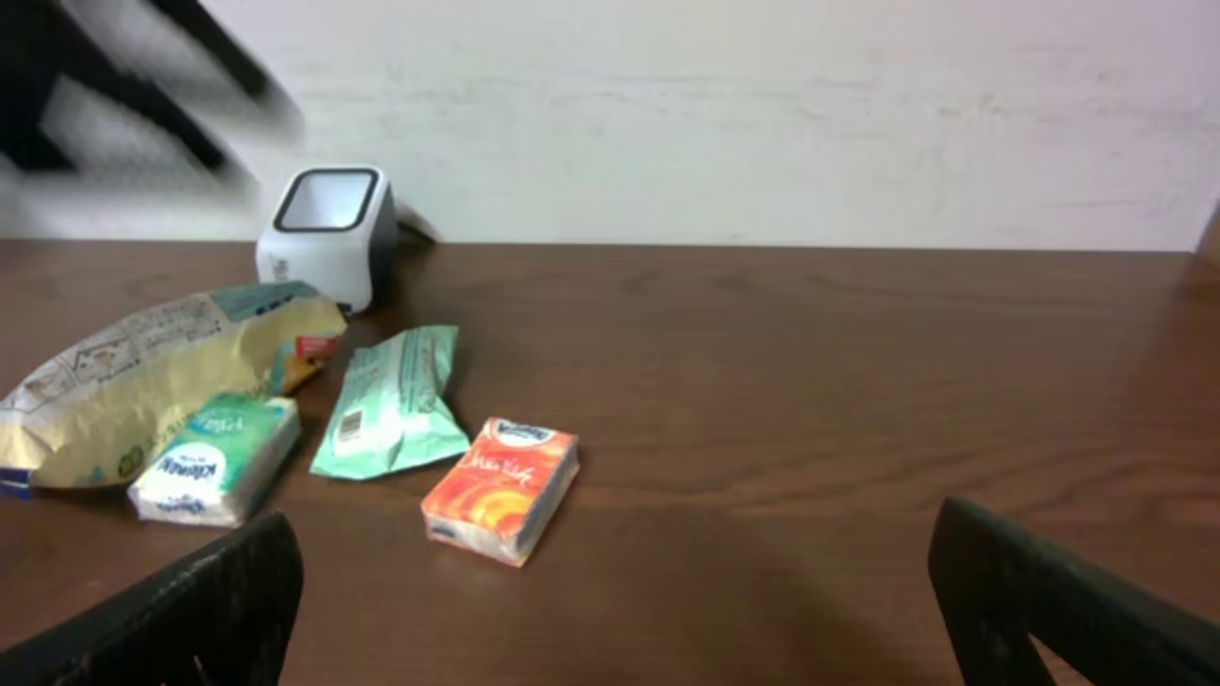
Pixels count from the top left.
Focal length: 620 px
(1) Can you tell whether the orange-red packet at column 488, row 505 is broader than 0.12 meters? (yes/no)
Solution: No.
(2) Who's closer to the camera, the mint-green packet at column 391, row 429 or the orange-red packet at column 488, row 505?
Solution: Going with the orange-red packet.
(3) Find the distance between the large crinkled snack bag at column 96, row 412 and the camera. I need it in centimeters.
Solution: 30.6 centimeters from the camera.
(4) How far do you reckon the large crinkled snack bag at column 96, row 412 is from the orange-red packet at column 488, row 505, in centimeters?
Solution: About 20.6 centimeters, straight-line.
